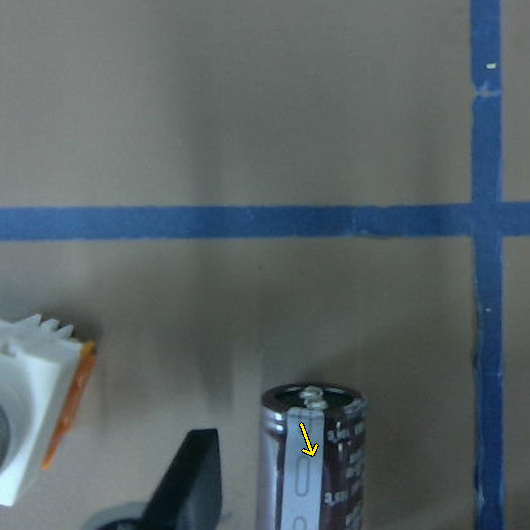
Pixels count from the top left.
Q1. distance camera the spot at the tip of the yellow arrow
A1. ~149 millimetres

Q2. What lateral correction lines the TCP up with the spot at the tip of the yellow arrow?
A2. 21 millimetres to the left

